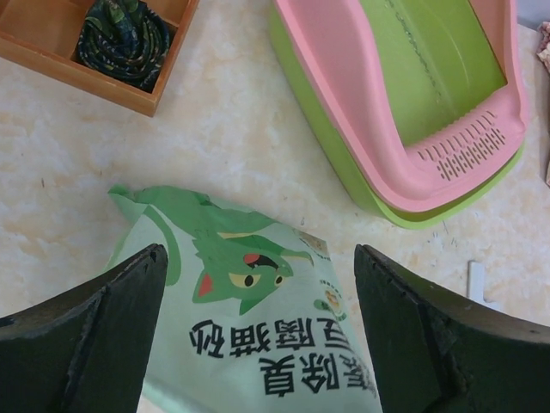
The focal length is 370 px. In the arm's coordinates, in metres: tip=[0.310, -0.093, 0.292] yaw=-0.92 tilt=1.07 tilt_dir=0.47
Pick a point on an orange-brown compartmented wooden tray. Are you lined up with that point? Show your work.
Orange-brown compartmented wooden tray: at (27, 30)
Spot straight below the gripper: (182, 265)
Error right in the image ≈ -0.171 m
Error up in the image ≈ 0.239 m
Image right, in the arm's axes = (cos(yaw), sin(yaw)) = (cos(-0.92), sin(-0.92)) = (0.606, -0.796)
Image up, in the arm's axes = (-sin(yaw), cos(yaw)) = (0.796, 0.606)
Move = error right × image right + error up × image up = -0.171 × (0.606, -0.796) + 0.239 × (0.796, 0.606) = (0.087, 0.281) m
New position = tip + move = (0.310, -0.093) + (0.087, 0.281) = (0.397, 0.188) m
Length of the move = √(0.087² + 0.281²) = 0.294 m
Lined up (within 0.02 m)? 0.294 ≥ 0.02, so no
